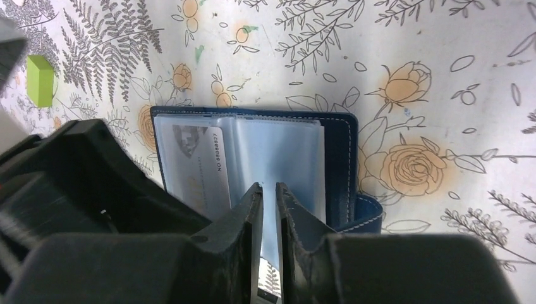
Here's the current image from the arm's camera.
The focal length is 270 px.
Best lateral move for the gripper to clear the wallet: right.
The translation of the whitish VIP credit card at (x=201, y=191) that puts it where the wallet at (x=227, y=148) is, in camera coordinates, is 21 mm right, 29 mm up and 22 mm back.
